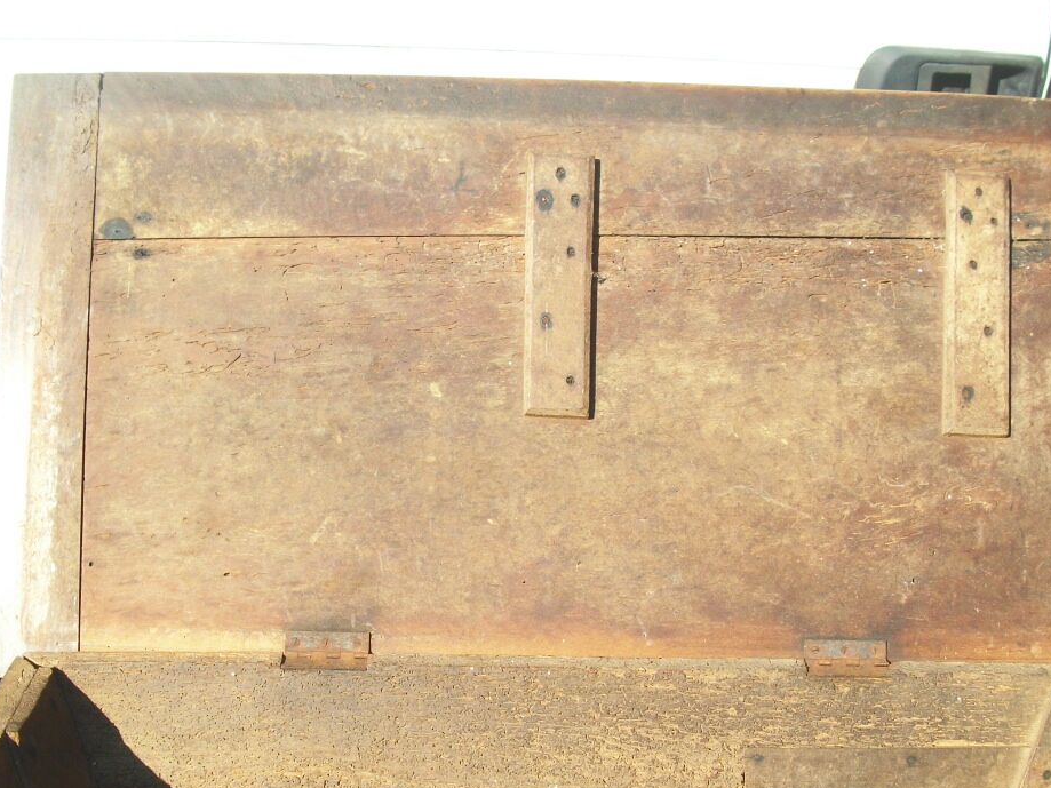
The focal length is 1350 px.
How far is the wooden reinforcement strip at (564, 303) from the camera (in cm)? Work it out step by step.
Endpoints: (561, 155), (557, 417)
Real size ≈ 23.5 cm
Size in the image = √((561 - 557)² + (417 - 155)²) = 262 px
Depth = focal length × real size / size in the image = 1350 × 23.5 / 262 = 121.1 cm
